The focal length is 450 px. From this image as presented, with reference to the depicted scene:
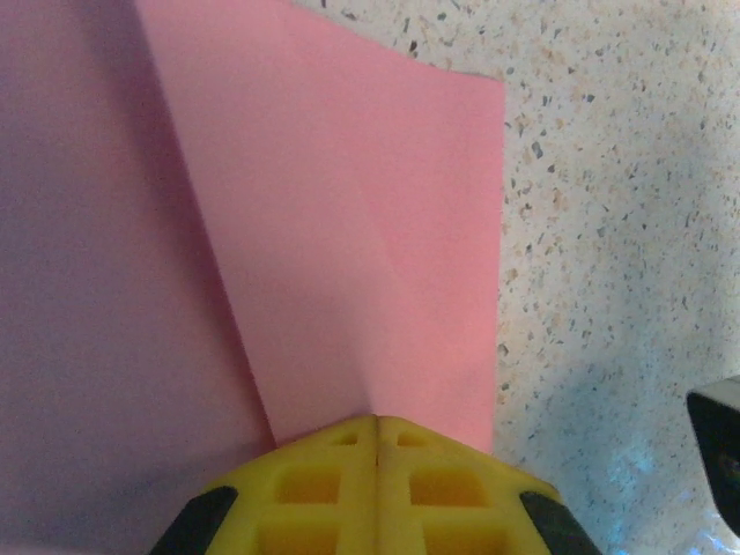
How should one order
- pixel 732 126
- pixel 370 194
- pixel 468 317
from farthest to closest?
pixel 732 126, pixel 468 317, pixel 370 194

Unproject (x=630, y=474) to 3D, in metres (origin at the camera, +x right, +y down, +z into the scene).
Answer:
(0.099, 0.075, 0.169)

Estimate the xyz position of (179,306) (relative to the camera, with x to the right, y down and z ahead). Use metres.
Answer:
(-0.029, 0.005, 0.070)

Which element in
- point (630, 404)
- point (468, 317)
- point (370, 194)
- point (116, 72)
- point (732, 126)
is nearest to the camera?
point (116, 72)

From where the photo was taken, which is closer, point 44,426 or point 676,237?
point 44,426

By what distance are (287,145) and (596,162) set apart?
3.88 inches

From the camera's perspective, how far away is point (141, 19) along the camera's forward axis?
0.061 metres

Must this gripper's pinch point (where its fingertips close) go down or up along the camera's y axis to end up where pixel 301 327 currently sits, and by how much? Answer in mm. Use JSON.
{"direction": "up", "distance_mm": 25}

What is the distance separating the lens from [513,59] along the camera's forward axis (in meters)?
0.106

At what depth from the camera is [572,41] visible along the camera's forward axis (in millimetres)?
118

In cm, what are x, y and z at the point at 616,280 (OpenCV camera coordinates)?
(8.1, 0.1, 14.6)

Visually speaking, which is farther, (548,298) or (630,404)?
(630,404)

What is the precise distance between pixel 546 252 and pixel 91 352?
0.351 feet

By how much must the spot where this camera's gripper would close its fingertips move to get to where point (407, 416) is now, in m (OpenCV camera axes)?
(0.007, -0.004, 0.006)

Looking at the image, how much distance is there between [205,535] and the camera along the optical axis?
0.179 feet

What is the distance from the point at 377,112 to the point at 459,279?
41 mm

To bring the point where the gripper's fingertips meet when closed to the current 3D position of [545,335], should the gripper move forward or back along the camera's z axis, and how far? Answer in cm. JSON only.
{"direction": "forward", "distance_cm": 3.3}

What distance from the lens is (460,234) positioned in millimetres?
101

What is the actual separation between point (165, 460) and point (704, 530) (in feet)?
0.886

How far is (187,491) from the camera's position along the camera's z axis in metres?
0.074

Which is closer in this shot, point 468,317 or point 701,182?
point 468,317

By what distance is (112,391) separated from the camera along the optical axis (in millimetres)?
66

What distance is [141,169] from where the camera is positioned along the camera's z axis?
64mm

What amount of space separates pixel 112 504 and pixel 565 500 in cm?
13.3

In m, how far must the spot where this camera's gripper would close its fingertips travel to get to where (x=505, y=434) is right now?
0.046

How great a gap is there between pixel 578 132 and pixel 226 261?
10.4cm

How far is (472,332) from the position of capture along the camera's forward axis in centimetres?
10.7
